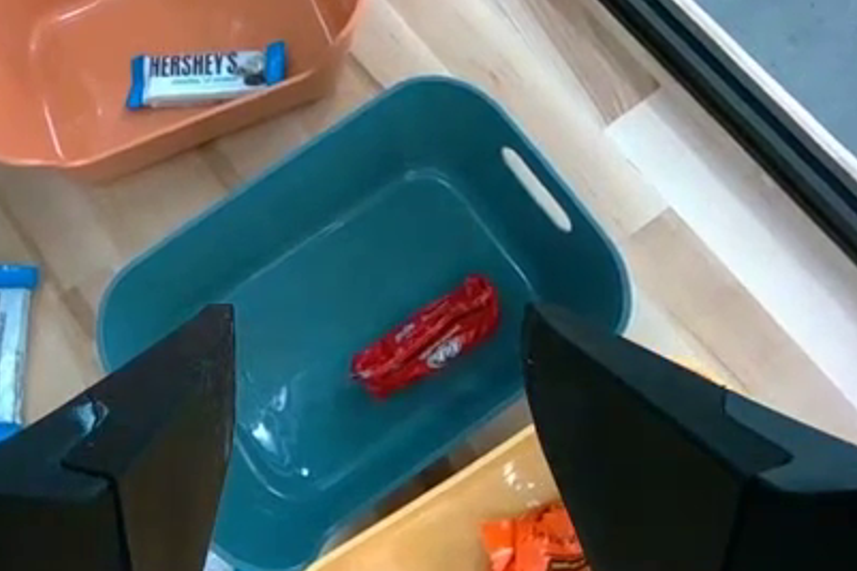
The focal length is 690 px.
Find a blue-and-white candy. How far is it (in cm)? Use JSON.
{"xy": [204, 69], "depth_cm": 39.6}
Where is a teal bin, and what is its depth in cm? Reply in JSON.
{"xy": [291, 334], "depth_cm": 36.3}
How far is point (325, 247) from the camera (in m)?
0.373
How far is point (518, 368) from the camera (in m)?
0.338
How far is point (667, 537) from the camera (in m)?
0.071
